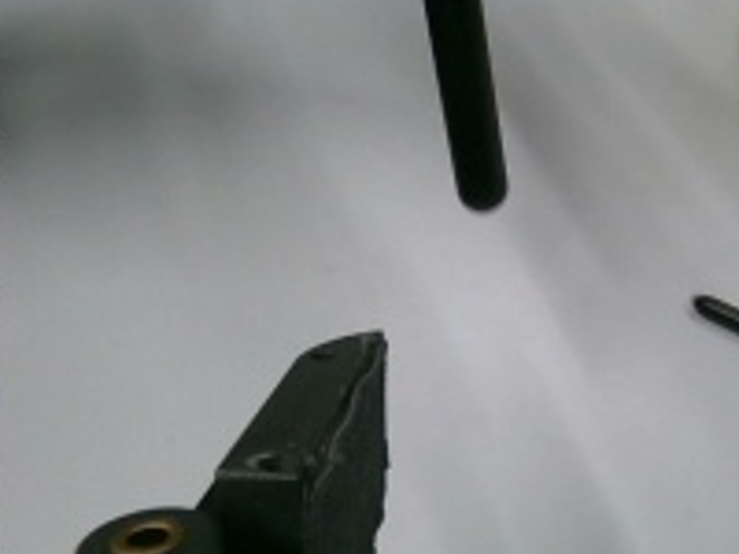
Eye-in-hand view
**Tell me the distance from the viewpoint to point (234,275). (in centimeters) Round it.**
26 cm

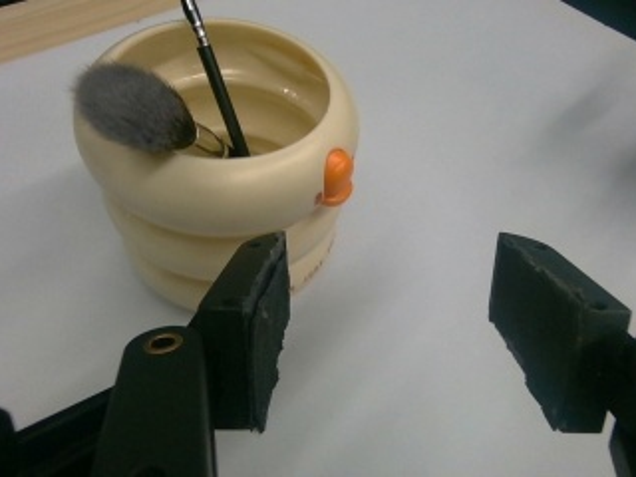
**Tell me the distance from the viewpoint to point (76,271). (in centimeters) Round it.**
22 cm

